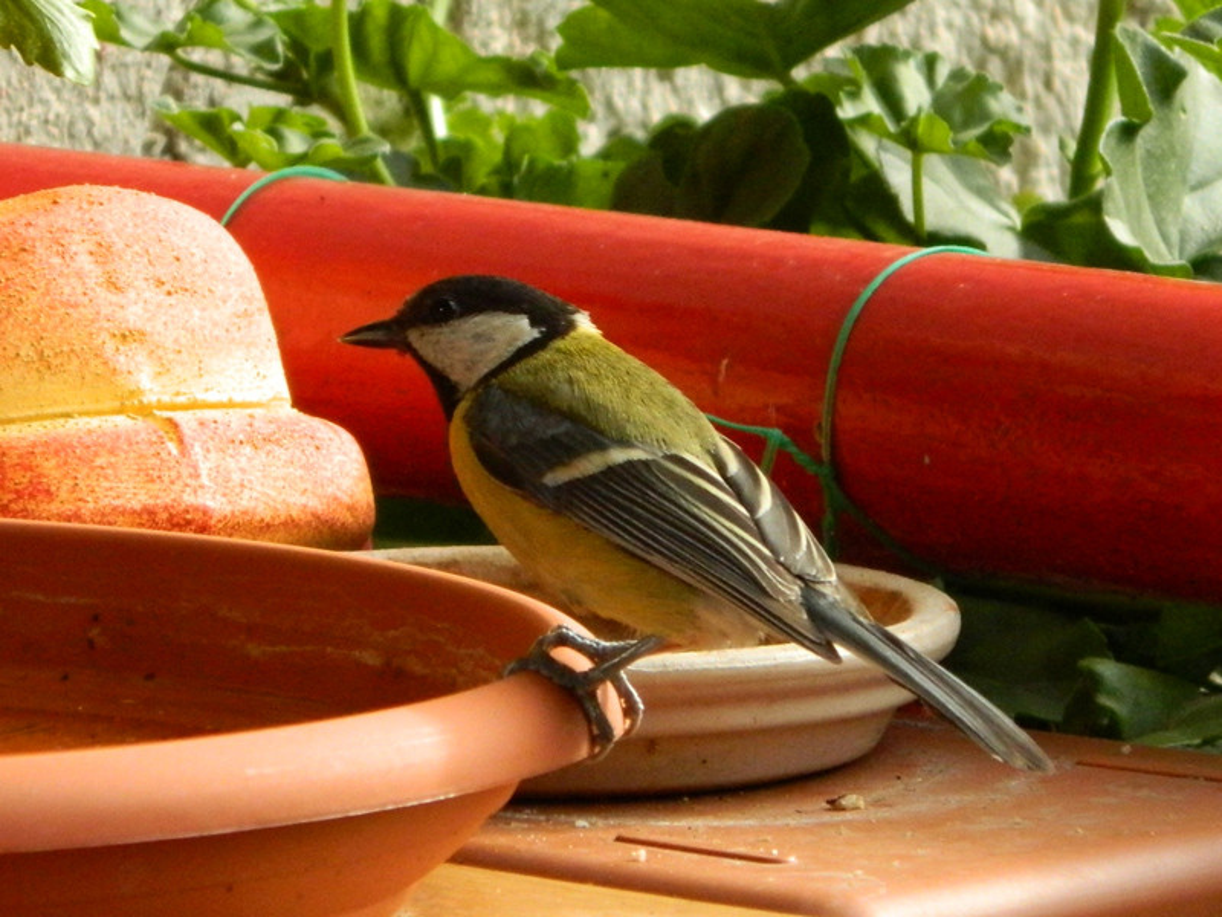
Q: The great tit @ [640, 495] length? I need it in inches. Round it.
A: 5 inches.
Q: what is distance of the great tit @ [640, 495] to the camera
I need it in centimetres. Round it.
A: 48 centimetres.
